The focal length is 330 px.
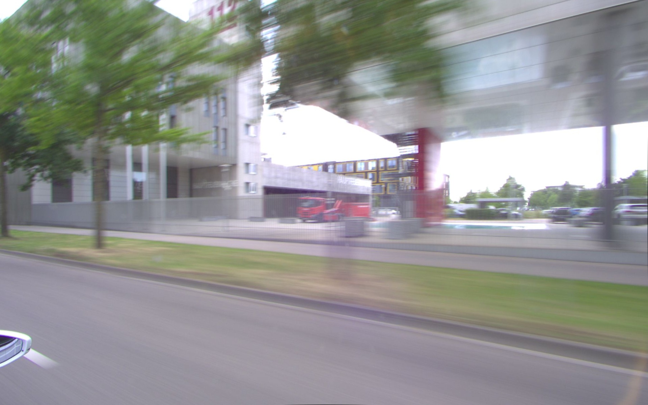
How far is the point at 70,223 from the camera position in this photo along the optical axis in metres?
28.6

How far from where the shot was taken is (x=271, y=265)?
9034mm

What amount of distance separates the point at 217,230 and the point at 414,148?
1493cm

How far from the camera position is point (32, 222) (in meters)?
33.1

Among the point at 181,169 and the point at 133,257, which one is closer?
the point at 133,257

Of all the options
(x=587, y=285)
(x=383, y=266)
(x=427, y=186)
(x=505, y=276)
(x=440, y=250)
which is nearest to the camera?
(x=587, y=285)

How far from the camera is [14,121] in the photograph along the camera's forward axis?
60.7 feet

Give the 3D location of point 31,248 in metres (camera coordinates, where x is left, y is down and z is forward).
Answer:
(10.60, 1.38, 12.01)

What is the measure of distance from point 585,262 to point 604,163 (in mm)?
4771

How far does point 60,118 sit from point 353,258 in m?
12.3

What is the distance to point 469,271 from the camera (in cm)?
860

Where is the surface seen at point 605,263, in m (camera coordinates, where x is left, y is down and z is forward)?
(-8.21, 1.52, 9.66)

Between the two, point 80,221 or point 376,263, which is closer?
point 376,263

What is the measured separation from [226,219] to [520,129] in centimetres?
2148

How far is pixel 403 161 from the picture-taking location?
26.7m

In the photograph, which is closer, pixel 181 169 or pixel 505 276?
pixel 505 276

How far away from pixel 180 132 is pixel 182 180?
112 ft

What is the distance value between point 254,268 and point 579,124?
81.7 feet

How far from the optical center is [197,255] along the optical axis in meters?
11.0

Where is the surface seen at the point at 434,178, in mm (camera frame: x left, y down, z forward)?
(-8400, -2186, 25254)

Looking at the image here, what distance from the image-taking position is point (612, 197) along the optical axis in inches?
398

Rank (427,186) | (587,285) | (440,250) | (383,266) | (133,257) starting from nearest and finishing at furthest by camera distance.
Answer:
(587,285)
(383,266)
(133,257)
(440,250)
(427,186)

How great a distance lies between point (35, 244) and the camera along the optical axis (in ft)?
45.7
